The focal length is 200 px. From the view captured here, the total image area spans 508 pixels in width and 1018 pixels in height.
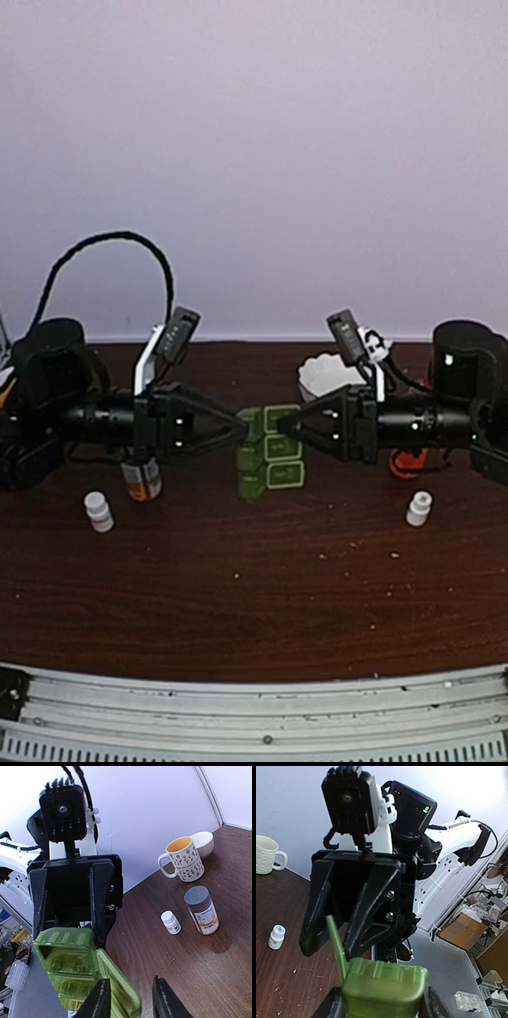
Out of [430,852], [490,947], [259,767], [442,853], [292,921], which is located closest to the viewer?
[430,852]

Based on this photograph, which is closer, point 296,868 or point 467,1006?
point 467,1006

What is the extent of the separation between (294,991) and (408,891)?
29.9cm

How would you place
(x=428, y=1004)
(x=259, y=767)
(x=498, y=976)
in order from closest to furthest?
(x=428, y=1004) < (x=259, y=767) < (x=498, y=976)

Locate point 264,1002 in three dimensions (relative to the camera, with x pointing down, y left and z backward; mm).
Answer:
(190, 201, -275)

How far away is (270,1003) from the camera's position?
0.919 ft

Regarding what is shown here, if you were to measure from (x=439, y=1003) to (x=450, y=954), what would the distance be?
2.689 ft

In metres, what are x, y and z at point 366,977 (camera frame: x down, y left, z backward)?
(0.039, 0.007, -0.086)

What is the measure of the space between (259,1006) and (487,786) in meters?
0.88

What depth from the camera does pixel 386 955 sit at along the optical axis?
22.30 inches

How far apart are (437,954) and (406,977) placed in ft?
2.39

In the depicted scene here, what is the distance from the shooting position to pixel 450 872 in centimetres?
51.4

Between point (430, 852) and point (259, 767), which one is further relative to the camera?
point (259, 767)

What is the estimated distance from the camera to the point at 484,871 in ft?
2.38

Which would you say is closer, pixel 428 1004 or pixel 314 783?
pixel 428 1004

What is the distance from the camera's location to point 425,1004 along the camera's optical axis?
7.6cm

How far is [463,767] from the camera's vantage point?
0.57 m

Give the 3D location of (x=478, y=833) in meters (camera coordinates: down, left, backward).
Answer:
(-0.132, -0.218, -0.412)

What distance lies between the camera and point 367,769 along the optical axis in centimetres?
57.3

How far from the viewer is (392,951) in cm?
59.4

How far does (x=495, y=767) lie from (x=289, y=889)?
0.82m

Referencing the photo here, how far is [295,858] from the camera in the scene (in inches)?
27.38

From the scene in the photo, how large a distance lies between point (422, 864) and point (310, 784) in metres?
0.53
